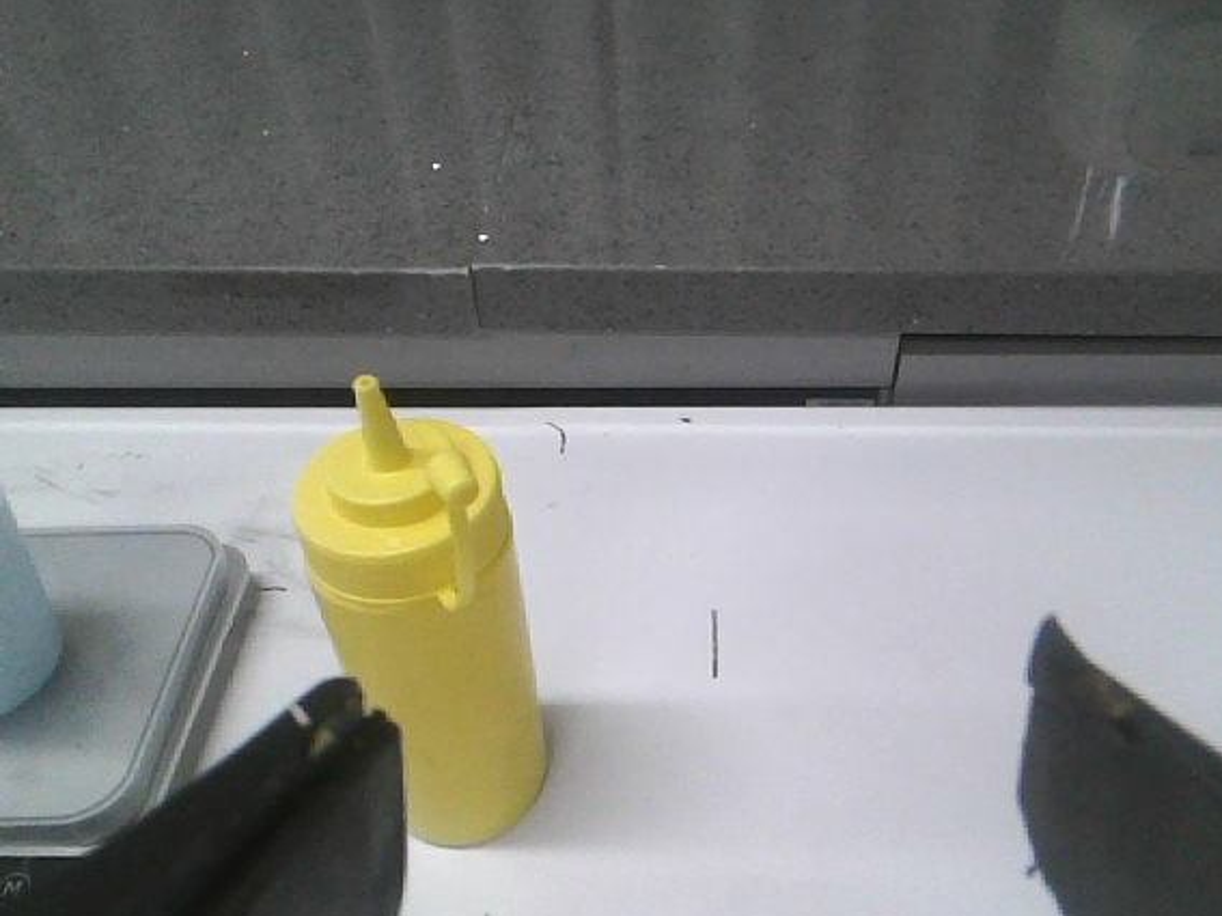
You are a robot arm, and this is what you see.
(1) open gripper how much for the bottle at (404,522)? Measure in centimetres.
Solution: 5.8cm
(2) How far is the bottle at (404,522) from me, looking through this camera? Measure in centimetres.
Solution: 29.6cm
